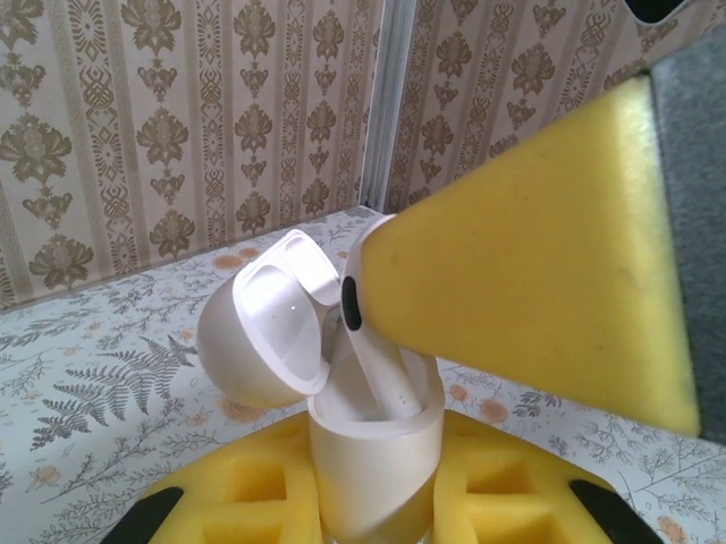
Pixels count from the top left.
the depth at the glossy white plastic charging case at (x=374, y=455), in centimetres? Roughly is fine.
6 cm.
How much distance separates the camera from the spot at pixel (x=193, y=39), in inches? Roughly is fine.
21 in.
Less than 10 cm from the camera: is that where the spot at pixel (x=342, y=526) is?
Yes.
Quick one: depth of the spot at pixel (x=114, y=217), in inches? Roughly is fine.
22 in.
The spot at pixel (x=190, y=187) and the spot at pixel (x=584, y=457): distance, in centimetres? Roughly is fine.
58 cm.
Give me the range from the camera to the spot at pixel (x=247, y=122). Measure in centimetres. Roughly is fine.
65 cm.
